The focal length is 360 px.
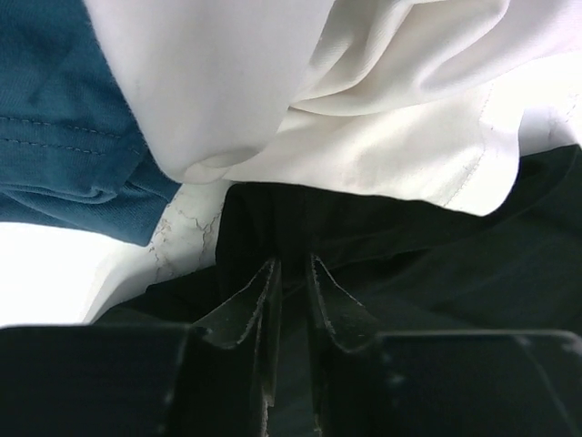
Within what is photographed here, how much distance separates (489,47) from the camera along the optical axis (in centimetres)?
10.7

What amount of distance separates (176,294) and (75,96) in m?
0.087

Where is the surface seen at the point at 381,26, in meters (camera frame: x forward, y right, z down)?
(0.102, 0.024, -0.055)

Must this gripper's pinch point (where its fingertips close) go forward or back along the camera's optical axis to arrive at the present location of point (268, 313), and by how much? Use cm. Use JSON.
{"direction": "back", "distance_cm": 5.4}

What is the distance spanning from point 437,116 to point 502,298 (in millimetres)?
147

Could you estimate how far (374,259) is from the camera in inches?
7.25

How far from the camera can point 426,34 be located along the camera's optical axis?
103 mm

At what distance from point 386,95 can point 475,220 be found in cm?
9.9

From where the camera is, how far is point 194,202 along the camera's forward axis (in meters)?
0.142

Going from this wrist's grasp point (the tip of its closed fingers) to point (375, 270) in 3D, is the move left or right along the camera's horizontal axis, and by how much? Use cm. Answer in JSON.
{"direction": "right", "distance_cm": 4.3}

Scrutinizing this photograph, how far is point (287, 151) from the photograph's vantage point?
12.6 cm

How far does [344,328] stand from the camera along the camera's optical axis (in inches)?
3.09

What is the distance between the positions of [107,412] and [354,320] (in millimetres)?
62

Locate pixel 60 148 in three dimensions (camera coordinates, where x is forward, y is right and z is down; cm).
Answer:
(10.1, -6.7, -2.0)

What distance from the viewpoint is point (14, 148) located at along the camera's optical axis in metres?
0.099

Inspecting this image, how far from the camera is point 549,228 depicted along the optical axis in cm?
20.6

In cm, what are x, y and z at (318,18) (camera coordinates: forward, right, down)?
(6.2, 0.4, -3.5)

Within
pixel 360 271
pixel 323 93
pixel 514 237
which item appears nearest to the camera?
pixel 323 93

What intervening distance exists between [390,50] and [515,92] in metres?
0.081

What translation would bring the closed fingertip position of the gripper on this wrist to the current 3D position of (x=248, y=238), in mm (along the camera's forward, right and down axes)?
(0, -18, -10)

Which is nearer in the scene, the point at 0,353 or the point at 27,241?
the point at 0,353

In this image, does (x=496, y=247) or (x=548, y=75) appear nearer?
(x=548, y=75)

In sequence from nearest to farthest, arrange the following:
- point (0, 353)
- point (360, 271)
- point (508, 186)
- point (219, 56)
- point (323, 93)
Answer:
1. point (0, 353)
2. point (219, 56)
3. point (323, 93)
4. point (508, 186)
5. point (360, 271)

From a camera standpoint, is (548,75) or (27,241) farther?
(548,75)

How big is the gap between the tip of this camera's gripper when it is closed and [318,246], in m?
0.016

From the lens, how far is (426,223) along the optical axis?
17.3cm

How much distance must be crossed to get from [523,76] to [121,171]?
0.162 metres
